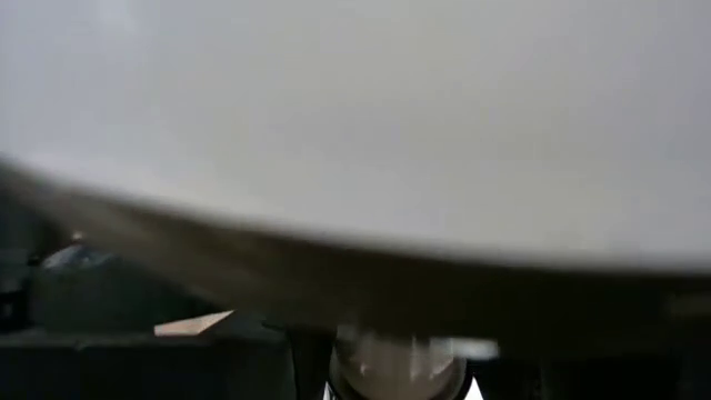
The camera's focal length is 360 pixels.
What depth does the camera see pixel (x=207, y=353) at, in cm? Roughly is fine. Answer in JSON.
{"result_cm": 4}

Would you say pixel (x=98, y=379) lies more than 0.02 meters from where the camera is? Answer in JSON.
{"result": true}

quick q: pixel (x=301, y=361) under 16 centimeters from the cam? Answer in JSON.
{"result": true}

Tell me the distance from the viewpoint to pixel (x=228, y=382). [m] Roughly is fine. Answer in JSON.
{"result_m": 0.04}

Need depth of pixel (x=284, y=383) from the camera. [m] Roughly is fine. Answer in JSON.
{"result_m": 0.06}

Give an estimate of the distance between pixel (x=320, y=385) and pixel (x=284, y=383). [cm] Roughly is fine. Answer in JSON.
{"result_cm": 3}

